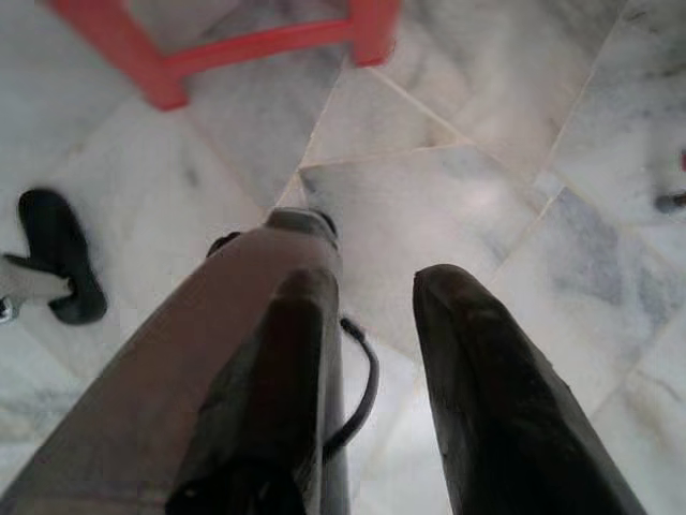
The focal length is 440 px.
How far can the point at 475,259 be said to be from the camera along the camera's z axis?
647mm

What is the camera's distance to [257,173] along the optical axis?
602mm

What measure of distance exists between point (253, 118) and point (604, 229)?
54.1cm

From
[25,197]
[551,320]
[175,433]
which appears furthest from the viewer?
[551,320]

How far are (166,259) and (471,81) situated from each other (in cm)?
49.9

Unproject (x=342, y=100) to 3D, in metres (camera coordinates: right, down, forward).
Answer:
(-0.005, -0.210, 0.602)

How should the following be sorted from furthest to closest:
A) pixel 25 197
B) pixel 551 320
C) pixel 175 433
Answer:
1. pixel 551 320
2. pixel 25 197
3. pixel 175 433

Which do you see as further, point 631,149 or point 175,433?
point 631,149

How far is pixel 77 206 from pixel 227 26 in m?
0.318

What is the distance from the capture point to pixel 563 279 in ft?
2.178

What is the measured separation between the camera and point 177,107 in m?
0.584

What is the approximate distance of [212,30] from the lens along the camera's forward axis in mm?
578

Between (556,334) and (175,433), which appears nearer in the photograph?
(175,433)

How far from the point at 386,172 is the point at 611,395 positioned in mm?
519

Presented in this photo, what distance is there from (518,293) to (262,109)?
18.20 inches

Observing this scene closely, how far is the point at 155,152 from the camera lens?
0.588 m

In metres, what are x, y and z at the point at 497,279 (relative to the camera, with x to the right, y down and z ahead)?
(0.229, 0.041, 0.656)

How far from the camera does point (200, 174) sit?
1.958 feet

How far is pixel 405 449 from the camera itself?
0.674 m

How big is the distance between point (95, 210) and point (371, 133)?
395 mm

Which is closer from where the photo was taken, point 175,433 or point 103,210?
point 175,433

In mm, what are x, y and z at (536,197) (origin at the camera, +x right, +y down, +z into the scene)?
(280, -80, 640)

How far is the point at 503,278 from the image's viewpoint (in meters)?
0.656
